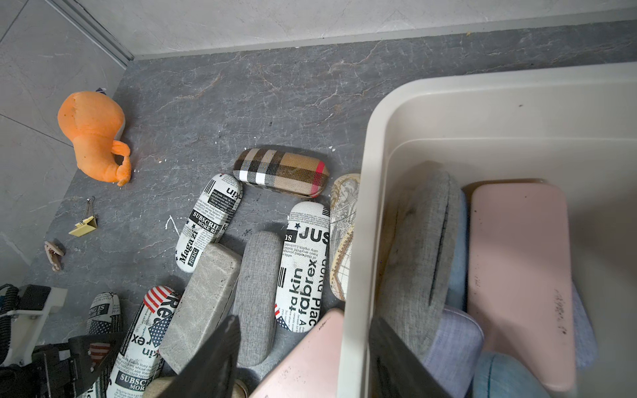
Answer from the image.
- What's the z-distance of the plaid case seen at column 277, row 170 from the camera in mm? Tell me briefly.
- Approximately 339 mm.
- Of the two, the orange plush toy seen at column 91, row 120 and the cream rectangular plastic tub seen at column 547, row 125, which one is farther back? Tell me briefly.
- The orange plush toy is farther.
- How far is the yellow binder clip seen at column 87, row 226 from me, looking through this camera in mm? Tell me briefly.
- I'd say 465 mm.
- How far from the cream rectangular plastic tub seen at column 547, row 125 is the yellow binder clip seen at column 87, row 226 in mm? Tell me briefly.
- Roughly 709 mm.
- Estimate, in the real 3D scene, the distance from the orange plush toy seen at column 91, row 120 to the plaid case seen at column 277, row 170. Report lengths in mm. Tell me briefly.
- About 443 mm apart.
- Is the breadth of the plaid case seen at column 277, row 170 smaller than 100 mm? Return a boolean.
- true
